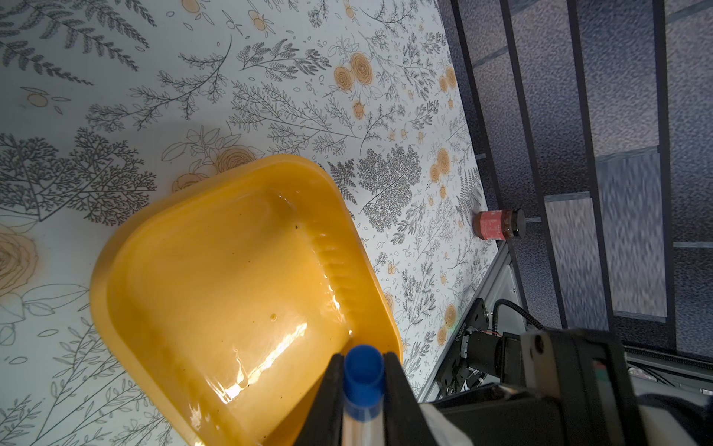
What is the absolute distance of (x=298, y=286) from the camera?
25.6 cm

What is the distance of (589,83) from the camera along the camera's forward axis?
17.29 inches

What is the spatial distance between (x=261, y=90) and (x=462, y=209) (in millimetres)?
411

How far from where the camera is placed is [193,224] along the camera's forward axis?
197 millimetres

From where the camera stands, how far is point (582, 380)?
10.6 cm

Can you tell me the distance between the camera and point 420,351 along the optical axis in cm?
39.0

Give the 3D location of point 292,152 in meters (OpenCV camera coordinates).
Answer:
(-0.071, -0.067, 0.262)

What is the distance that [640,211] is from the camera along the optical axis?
18.48 inches

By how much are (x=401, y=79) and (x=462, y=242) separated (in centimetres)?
30.3

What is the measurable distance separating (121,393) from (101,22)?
0.771ft

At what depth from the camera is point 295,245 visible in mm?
255

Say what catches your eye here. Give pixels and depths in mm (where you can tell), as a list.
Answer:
- red jar (497,225): 488 mm
- clear test tube (362,420)

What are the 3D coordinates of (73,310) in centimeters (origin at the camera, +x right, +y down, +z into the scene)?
(-17.8, 5.2, 15.5)

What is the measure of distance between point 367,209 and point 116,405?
0.885 ft

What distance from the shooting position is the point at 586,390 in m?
0.104

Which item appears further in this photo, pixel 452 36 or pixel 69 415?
pixel 452 36

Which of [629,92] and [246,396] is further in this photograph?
[629,92]

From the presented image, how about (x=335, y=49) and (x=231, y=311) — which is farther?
(x=335, y=49)
